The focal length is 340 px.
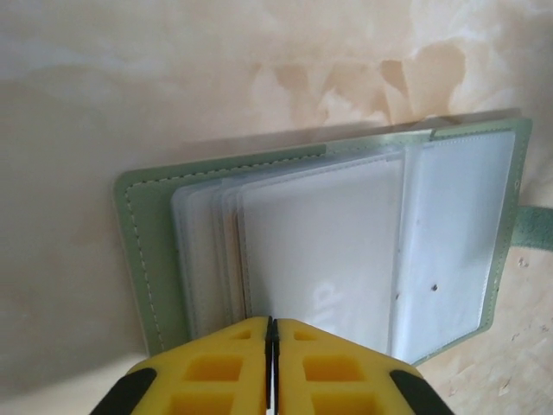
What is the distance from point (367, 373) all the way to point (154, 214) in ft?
0.190

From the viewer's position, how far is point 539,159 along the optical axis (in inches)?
6.30

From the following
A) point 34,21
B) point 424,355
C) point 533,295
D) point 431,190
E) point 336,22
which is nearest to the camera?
point 34,21

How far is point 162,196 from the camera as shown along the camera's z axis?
0.082 meters

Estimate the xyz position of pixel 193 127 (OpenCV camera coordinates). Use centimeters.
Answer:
(-1.9, -2.0, 8.3)

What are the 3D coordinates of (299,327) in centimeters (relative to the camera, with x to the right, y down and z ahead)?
(0.7, 2.9, 8.3)

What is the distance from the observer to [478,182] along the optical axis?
13.5cm

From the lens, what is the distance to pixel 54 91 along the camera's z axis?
0.223 feet

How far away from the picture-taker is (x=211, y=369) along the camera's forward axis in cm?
7.2

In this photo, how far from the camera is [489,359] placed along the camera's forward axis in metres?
0.196

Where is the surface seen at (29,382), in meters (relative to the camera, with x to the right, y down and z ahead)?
(-0.059, 0.042, 0.082)

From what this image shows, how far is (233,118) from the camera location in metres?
0.087

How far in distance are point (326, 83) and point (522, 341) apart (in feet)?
0.712

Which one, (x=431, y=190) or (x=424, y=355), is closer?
(x=431, y=190)

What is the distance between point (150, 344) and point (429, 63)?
0.122 meters

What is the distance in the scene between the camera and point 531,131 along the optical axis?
0.493ft

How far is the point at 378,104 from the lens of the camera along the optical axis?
10.7 cm

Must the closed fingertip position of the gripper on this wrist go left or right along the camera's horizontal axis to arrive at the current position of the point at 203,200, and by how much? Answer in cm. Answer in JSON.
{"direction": "left", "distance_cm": 1.7}

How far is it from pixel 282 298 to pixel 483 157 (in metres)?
0.099

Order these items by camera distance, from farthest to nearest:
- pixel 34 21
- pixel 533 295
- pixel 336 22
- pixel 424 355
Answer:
pixel 533 295
pixel 424 355
pixel 336 22
pixel 34 21

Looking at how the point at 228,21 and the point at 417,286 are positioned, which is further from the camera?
the point at 417,286

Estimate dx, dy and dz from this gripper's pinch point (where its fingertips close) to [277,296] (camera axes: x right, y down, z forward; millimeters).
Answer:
(1, -9, 5)

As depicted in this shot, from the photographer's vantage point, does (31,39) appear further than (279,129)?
No

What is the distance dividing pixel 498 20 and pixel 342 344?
12.6 centimetres

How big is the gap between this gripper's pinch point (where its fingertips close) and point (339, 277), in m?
0.029

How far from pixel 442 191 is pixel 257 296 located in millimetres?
81

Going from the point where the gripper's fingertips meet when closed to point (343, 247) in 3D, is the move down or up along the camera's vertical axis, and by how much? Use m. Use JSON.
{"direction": "up", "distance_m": 0.023}
